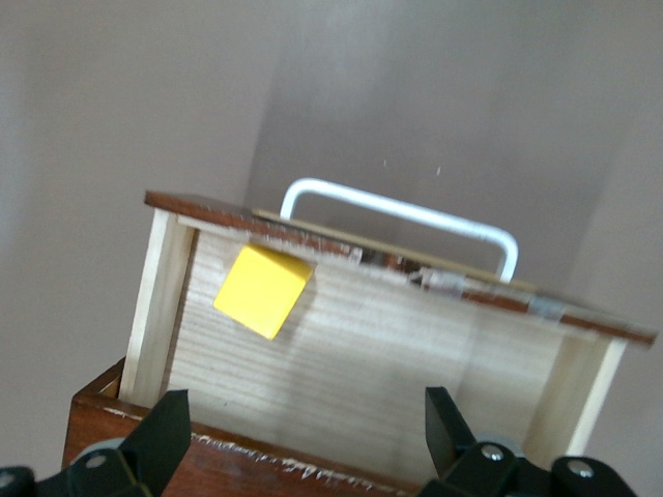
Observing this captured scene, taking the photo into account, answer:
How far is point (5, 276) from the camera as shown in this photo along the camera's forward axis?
1.499 ft

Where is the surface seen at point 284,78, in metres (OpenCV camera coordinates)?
(-0.050, -0.173, 0.401)

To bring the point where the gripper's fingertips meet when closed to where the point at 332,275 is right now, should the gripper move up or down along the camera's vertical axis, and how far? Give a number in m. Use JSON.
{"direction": "up", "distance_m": 0.040}

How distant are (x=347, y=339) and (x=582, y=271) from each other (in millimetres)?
266

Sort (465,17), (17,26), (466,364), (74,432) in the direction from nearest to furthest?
(74,432) < (466,364) < (465,17) < (17,26)

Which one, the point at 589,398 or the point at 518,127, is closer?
the point at 589,398

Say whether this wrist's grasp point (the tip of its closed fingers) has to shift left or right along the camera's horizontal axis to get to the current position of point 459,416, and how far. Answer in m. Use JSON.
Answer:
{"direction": "right", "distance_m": 0.050}

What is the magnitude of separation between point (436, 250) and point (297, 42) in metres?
0.251

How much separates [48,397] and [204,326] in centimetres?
30.7

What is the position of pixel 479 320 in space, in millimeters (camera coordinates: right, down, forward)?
(113, 55, 312)

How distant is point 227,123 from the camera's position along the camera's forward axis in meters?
0.412

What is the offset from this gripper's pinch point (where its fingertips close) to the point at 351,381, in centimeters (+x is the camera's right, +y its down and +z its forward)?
(2.5, 4.7, 16.2)

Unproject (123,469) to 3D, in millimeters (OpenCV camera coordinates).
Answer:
(-53, 55, 100)

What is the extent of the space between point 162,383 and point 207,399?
39 mm

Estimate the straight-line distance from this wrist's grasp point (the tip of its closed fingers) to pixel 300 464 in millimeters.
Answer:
129

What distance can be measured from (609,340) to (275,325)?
22.4 cm

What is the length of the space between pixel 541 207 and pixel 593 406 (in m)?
0.202

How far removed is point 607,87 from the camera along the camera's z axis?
379mm

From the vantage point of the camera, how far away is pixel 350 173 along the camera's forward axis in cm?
41.2

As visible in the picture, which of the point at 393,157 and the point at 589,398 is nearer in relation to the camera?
the point at 589,398

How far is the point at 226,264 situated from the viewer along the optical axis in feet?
1.044

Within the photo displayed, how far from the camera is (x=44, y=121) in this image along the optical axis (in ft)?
1.396

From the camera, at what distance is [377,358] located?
32.2 cm

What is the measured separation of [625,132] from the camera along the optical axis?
1.260ft

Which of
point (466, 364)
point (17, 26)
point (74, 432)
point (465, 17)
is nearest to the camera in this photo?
point (74, 432)

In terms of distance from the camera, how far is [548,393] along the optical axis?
12.24 inches

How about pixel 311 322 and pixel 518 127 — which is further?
pixel 518 127
